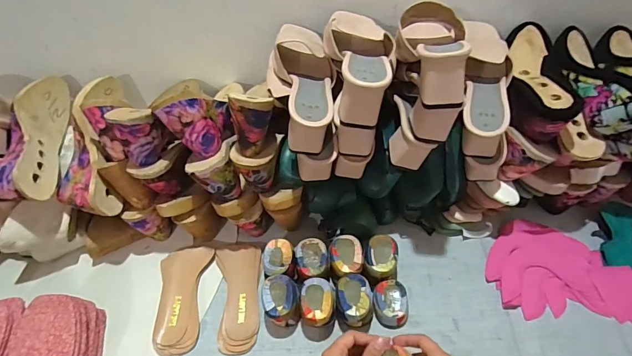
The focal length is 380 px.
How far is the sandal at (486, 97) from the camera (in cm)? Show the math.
Endpoints: (487, 23), (485, 157)
True span ≈ 19.7 cm
Apparent span = √((487 − 485)² + (157 − 23)²) = 134 px
Depth = focal length × true span / apparent span = 380 × 19.7 / 134 = 55.9 cm
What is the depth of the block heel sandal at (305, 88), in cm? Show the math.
Endpoints: (304, 27), (295, 151)
True span ≈ 17.8 cm
Apparent span = √((304 − 295)² + (151 − 27)²) = 124 px
Depth = focal length × true span / apparent span = 380 × 17.8 / 124 = 54.5 cm
